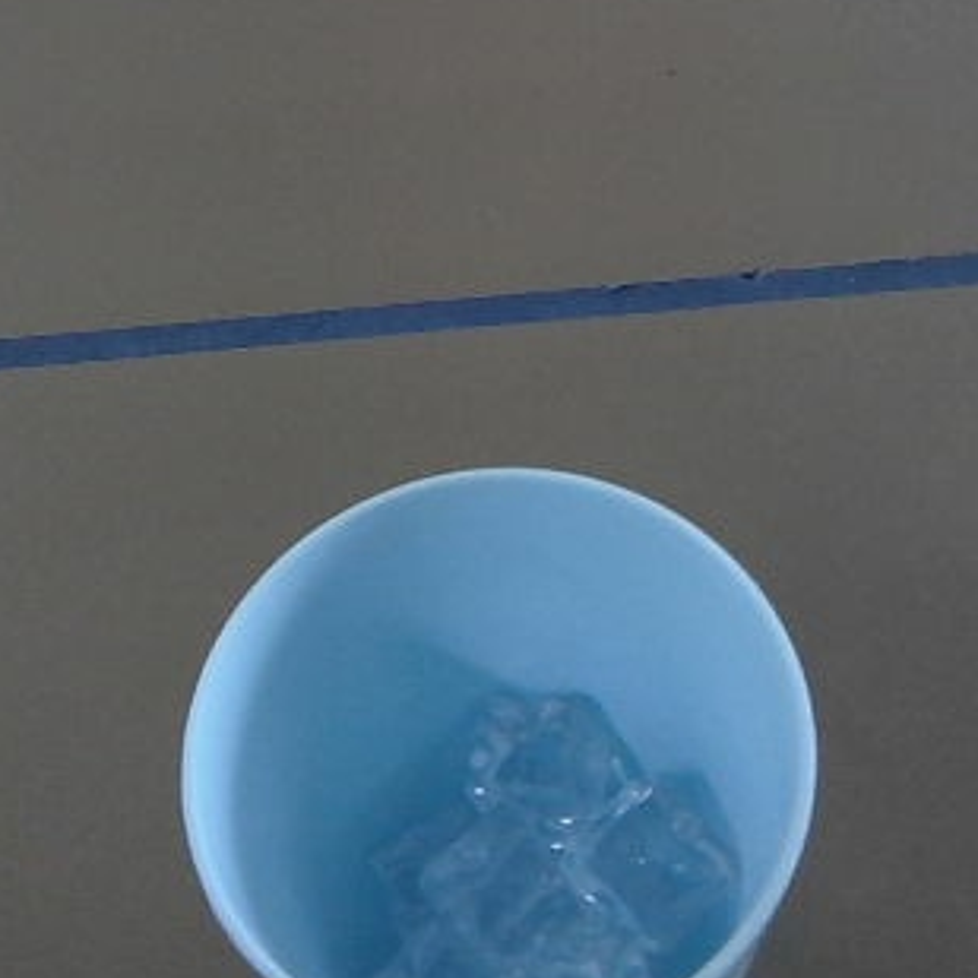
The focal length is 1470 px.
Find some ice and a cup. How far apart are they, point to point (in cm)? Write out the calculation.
Ice: pixel (561, 890), depth ≈ 23.0 cm
Cup: pixel (457, 590), depth ≈ 21.7 cm
Gap across the image ≈ 5.2 cm
Depth gap = 23.0 − 21.7 = 1.3 cm
Straight-line distance = √(gap across the image² + depth gap²) = √(5.2² + 1.3²) = 5.4 cm
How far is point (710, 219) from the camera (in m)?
0.356
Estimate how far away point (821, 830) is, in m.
0.253
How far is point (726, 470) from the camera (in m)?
0.306
